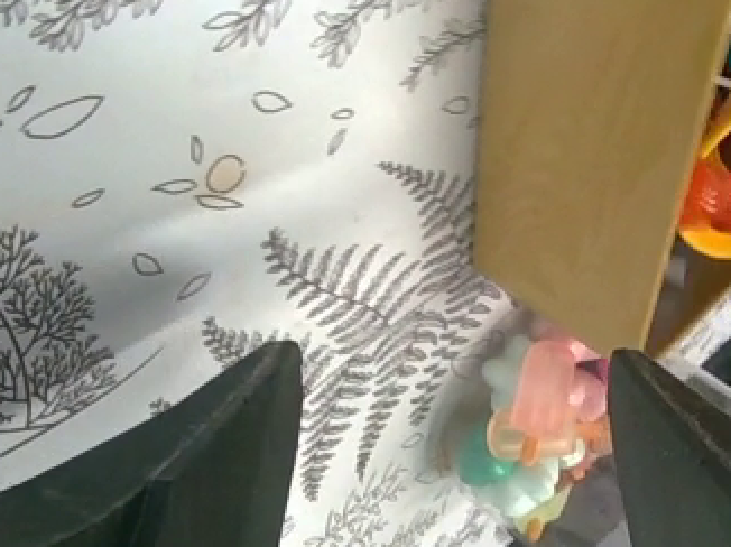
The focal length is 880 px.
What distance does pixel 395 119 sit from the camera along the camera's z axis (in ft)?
0.565

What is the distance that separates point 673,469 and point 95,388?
3.83 inches

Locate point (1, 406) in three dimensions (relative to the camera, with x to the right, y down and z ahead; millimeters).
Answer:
(-56, 20, 141)

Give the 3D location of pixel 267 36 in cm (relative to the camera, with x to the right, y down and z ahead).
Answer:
(-1.5, -3.7, 13.9)

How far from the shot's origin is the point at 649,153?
160 millimetres

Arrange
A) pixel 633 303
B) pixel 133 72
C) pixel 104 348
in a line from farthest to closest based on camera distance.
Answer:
pixel 633 303 > pixel 104 348 > pixel 133 72

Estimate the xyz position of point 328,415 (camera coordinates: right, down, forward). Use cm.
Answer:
(-0.8, 3.4, 21.3)

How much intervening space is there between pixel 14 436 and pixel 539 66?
114mm

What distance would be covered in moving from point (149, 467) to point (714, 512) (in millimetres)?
58

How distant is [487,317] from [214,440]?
15.3 centimetres

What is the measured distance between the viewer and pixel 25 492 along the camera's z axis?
89 millimetres

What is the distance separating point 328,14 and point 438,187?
59mm

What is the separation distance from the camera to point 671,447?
0.102 meters

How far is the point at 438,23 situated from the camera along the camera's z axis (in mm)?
166

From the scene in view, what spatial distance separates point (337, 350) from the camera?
0.201m

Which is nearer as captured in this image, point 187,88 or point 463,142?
point 187,88

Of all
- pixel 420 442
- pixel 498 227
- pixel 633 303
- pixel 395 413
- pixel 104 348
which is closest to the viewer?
pixel 104 348

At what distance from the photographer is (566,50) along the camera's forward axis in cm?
16.2

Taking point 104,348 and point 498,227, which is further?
point 498,227

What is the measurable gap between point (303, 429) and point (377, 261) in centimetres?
4.5

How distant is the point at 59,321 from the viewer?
0.140 m

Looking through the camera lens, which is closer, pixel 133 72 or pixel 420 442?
pixel 133 72

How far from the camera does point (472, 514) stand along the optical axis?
1.067ft
